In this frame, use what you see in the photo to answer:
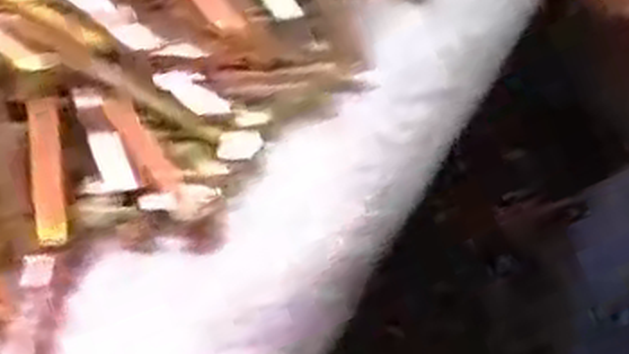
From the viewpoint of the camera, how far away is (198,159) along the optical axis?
1.358 ft

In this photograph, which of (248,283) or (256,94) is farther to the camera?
(256,94)

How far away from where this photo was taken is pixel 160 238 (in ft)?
1.28

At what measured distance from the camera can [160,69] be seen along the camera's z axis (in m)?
0.41

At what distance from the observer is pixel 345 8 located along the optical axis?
47.4 cm

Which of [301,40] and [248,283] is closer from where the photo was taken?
[248,283]

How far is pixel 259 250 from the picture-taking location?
0.39m

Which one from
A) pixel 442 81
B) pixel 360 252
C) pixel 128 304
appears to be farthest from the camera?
pixel 442 81

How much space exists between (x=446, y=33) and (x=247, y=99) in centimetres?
11.2

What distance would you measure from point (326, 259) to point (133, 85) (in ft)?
0.33

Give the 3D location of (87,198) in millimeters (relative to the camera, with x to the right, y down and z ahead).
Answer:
(-85, 8, 390)

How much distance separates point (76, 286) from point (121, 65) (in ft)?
0.30

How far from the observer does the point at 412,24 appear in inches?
19.17

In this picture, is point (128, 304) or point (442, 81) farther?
point (442, 81)

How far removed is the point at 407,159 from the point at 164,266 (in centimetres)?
11.8

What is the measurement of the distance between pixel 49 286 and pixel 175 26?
0.434 feet

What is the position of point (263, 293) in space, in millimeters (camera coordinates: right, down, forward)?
(-19, 42, 381)

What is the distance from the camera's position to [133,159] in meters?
0.40

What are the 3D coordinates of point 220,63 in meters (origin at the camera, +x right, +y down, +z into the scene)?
(-0.039, -0.046, 0.426)

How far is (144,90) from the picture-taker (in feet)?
1.35

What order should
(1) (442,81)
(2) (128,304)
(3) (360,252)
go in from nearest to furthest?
(2) (128,304) → (3) (360,252) → (1) (442,81)

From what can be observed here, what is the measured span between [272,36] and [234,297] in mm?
119

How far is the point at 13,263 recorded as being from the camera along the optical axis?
372mm
